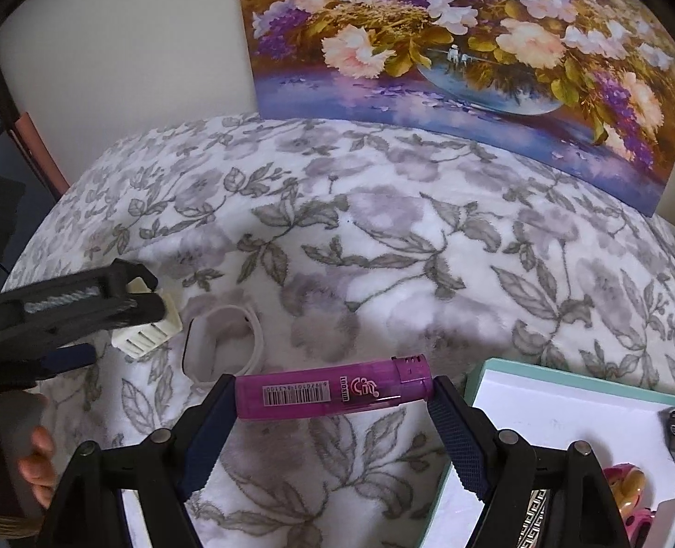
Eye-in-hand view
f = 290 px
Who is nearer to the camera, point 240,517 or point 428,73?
point 240,517
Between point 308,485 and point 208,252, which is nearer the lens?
point 308,485
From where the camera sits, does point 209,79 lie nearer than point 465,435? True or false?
false
